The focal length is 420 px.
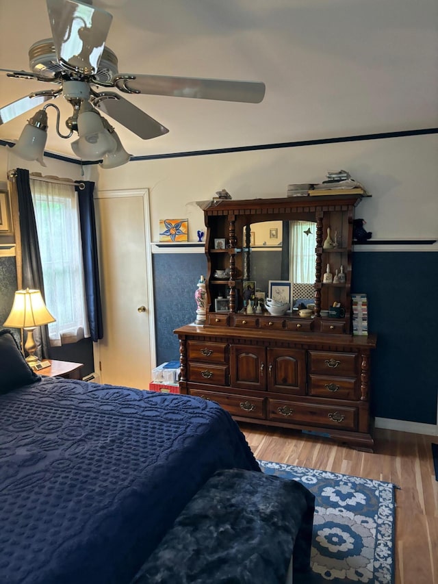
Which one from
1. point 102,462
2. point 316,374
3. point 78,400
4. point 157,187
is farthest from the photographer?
point 157,187

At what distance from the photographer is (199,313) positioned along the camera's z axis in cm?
388

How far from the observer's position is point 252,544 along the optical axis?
1516 millimetres

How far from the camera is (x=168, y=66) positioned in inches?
80.0

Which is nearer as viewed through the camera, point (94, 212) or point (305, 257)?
point (305, 257)

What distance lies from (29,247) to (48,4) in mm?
2753

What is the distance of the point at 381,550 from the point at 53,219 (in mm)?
3526

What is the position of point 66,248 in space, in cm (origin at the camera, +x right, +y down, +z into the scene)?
(-147, -42, 404)

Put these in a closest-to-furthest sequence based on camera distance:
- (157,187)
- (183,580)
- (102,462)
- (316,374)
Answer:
1. (183,580)
2. (102,462)
3. (316,374)
4. (157,187)

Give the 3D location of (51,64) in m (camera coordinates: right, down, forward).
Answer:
(-0.57, -0.77, 1.42)

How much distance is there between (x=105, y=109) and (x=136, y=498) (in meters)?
1.57

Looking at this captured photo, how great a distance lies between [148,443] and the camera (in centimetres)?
192

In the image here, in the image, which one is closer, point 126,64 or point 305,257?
point 126,64

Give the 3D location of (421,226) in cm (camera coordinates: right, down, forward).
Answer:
(160, -52, 332)

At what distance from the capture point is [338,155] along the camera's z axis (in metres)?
3.49

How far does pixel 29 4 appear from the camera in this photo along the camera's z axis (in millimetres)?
1491

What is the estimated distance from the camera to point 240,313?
144 inches

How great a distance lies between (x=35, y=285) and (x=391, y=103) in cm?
298

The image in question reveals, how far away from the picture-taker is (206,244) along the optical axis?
3703 mm

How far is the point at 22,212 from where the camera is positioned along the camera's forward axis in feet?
11.1

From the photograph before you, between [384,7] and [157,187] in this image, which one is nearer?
[384,7]

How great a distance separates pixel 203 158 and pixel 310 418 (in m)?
2.48

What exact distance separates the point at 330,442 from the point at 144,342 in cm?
207
